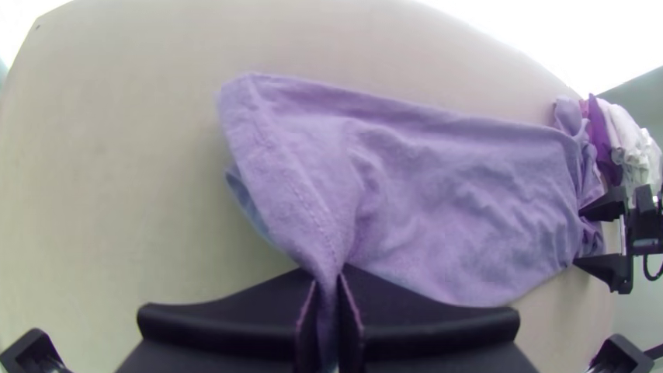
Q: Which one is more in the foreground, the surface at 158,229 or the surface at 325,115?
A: the surface at 158,229
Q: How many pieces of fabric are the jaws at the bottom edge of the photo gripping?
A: The jaws at the bottom edge are gripping one piece of fabric.
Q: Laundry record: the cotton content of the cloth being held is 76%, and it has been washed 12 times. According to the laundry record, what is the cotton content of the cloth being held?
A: The cotton content of the cloth is 76%.
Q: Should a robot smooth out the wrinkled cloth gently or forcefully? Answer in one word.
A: Gently
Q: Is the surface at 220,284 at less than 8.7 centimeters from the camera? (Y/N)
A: N
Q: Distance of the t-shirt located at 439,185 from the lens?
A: 18.6 centimeters
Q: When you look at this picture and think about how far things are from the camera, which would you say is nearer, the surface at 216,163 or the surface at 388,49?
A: the surface at 216,163
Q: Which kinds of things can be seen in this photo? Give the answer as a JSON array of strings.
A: ["cloth", "table", "robot grippers"]
